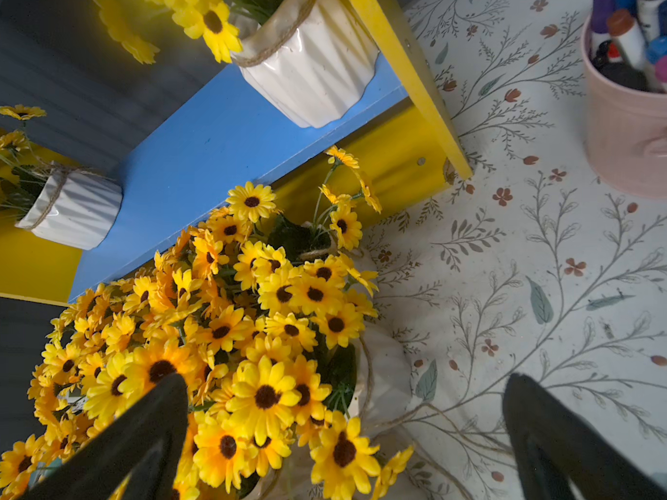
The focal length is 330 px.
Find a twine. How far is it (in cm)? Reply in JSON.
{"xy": [266, 51], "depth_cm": 20.3}
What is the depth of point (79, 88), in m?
0.573
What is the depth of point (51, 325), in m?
0.738
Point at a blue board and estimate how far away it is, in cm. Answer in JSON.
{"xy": [227, 140], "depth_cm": 33.9}
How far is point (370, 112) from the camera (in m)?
0.242
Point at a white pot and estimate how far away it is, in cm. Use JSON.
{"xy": [79, 219], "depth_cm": 41.2}
